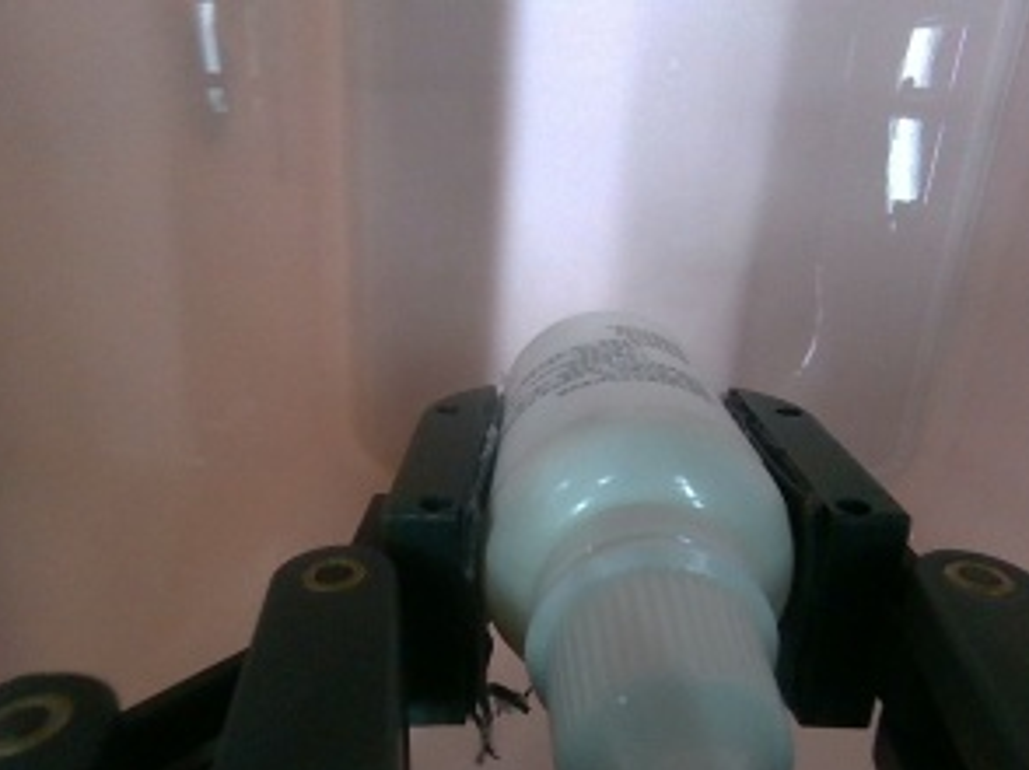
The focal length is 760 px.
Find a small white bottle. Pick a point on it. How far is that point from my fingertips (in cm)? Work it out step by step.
Where the fingertips would meet: at (594, 463), depth ≈ 11.2 cm
Small white bottle: at (642, 547), depth ≈ 6.8 cm
Ahead = object depth - fingertip depth = 6.8 - 11.2 = -4.4 cm
Right of the fingertips ≈ 0.1 cm
Down from the fingertips ≈ 0.5 cm
Total distance = sqrt(ahead^2 + right^2 + down^2) = sqrt((-4.4)^2 + 0.1^2 + 0.5^2) = 4.4 cm
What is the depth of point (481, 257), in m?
0.178
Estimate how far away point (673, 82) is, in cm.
16.3
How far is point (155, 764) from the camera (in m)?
0.063
